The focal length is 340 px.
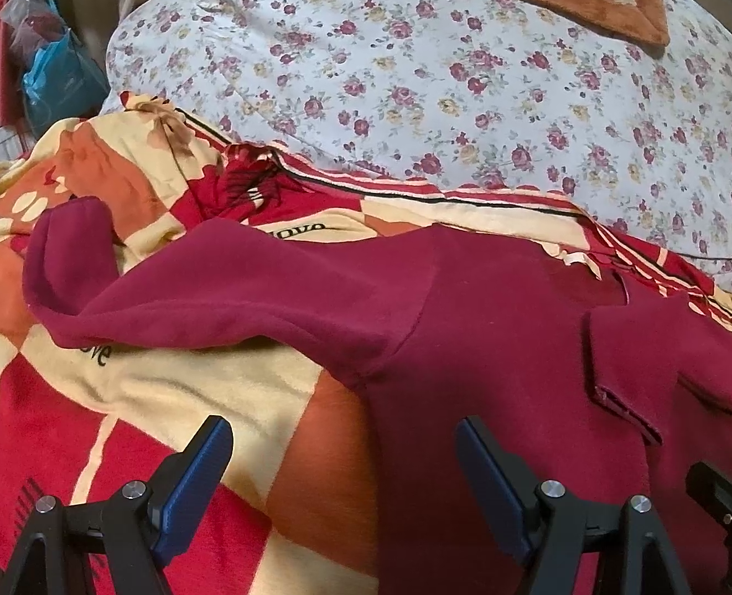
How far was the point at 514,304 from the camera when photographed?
234mm

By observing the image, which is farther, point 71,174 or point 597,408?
point 71,174

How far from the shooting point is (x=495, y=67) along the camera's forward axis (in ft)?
1.073

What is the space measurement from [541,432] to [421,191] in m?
0.296

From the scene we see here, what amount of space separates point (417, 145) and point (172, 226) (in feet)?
0.947

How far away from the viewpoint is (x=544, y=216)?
354mm

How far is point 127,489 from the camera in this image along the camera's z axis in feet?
0.196

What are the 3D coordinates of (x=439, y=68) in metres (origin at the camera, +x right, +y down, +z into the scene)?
(0.094, -0.287, 0.349)

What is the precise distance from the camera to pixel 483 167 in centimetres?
36.4

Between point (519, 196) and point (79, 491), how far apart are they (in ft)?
1.589

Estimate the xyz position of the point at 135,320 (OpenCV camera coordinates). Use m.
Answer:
(-0.121, 0.010, 0.150)

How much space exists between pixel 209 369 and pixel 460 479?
0.502 feet

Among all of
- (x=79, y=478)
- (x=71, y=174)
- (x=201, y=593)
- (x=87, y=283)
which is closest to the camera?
(x=201, y=593)

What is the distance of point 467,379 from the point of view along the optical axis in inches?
6.86

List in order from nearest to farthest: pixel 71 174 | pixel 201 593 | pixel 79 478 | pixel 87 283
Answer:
pixel 201 593
pixel 79 478
pixel 87 283
pixel 71 174

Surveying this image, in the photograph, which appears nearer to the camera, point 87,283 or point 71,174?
point 87,283

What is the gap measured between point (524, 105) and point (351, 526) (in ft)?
1.452

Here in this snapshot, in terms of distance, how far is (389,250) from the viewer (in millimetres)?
274

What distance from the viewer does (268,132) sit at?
0.400m

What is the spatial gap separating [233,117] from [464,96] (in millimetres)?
303

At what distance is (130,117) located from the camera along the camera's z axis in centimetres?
34.9

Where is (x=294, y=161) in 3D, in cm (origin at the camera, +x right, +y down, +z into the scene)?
(-8.1, -16.1, 37.2)

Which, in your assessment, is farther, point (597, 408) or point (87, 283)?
point (87, 283)
